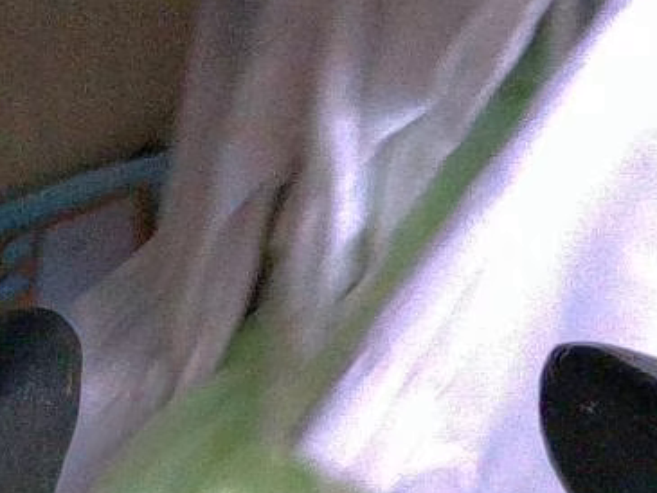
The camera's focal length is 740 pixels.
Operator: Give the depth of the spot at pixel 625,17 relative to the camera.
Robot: That's 7in.
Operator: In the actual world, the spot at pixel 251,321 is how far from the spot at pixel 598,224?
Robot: 8in or so.
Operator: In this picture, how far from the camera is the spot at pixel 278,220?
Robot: Roughly 13in.
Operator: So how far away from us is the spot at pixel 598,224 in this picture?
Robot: Maybe 8in.
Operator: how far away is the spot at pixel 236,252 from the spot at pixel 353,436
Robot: ~7in
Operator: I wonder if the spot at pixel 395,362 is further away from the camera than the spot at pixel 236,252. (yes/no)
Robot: no
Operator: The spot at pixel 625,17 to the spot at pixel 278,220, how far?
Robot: Somewhere around 7in.
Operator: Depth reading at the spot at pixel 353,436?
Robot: That's 7in.
